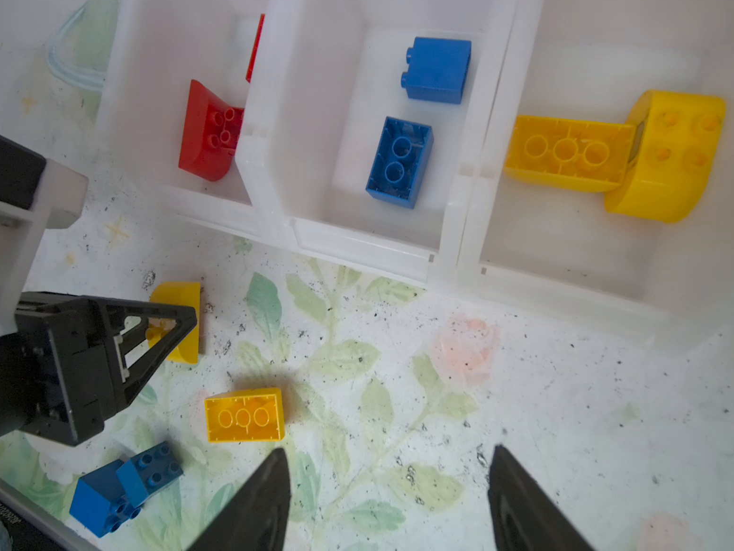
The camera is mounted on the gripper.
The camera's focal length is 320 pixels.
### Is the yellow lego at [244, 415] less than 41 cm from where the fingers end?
Yes.

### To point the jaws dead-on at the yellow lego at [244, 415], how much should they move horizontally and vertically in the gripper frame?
Left: 10.7 cm; down: 10.4 cm.

